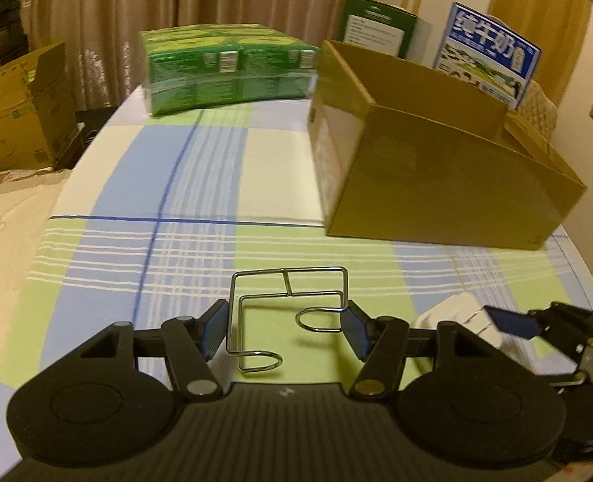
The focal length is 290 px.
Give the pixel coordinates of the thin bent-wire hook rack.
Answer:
(288,310)

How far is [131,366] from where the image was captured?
0.205 ft

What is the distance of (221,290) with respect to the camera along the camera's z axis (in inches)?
8.06

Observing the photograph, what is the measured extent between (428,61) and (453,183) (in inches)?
20.73

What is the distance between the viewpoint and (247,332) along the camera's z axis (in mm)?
187

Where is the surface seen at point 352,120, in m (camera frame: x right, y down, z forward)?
(0.042, -0.088, 0.195)

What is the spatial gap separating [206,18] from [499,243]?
4.513 feet

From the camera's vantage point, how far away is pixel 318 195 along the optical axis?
29.1cm

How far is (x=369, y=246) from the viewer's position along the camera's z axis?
259mm

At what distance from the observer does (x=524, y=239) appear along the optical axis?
282 millimetres

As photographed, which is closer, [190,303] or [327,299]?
[190,303]

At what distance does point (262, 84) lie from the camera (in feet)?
1.27

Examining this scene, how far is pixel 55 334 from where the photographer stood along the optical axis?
0.480 ft

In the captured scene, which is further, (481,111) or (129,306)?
(481,111)

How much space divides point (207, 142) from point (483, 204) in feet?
1.02

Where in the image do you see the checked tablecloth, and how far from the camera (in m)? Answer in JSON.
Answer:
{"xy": [140, 237], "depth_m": 0.219}

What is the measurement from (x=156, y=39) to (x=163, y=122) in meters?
0.16

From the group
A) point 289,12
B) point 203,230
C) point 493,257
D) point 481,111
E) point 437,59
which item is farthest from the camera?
point 289,12

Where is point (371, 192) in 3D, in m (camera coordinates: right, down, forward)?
(0.059, -0.038, 0.217)
